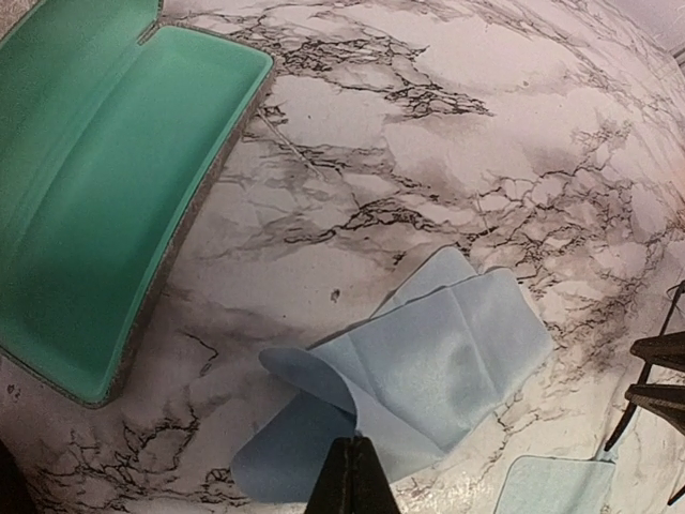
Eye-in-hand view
| straight-line distance the surface at (505,187) to the surface at (117,395) | 20 cm. |
| camera depth of the surface at (505,187) | 18 cm. |
| the surface at (161,184) camera distance | 13 cm. |
| distance from the surface at (161,184) to the surface at (241,278) | 5 cm. |
| farther item, the surface at (574,432) vs the surface at (241,278) | The surface at (574,432). |
| est. distance the surface at (594,462) to the surface at (406,214) | 18 cm. |
| the surface at (406,214) distance from viewpoint | 16 cm. |
| lens-to-surface at (594,462) distance | 16 cm. |
